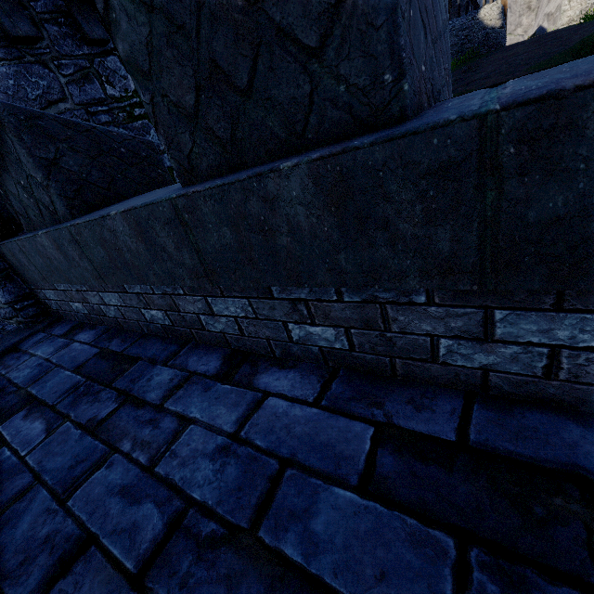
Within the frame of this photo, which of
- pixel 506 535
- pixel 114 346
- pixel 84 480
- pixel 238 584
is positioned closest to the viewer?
pixel 506 535

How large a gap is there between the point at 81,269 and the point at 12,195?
146 cm

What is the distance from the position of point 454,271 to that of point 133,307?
8.05 feet

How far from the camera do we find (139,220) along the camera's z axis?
174cm

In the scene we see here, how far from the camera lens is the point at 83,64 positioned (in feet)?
14.5

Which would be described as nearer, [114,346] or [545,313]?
[545,313]

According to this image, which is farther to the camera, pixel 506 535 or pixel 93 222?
pixel 93 222

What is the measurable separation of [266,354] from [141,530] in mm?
1005

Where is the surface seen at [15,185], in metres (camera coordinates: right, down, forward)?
(-2.78, -1.10, 2.93)

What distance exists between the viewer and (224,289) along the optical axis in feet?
5.66

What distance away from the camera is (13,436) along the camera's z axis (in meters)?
1.97

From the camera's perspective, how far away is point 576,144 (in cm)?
70

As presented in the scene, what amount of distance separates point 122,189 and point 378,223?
3073 millimetres

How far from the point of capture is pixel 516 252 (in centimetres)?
88

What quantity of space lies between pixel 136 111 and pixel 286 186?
552 centimetres

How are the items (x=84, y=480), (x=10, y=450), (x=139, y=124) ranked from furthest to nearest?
(x=139, y=124), (x=10, y=450), (x=84, y=480)

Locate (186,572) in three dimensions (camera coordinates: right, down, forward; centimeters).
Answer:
(-38, 95, 102)

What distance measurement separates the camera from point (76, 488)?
4.69 feet

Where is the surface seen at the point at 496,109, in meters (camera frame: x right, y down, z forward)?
(0.49, -0.46, 0.74)

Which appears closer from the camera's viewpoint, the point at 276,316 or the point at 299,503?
the point at 299,503

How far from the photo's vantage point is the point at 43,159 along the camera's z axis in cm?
256

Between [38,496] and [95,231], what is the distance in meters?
1.57

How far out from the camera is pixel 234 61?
1245 mm
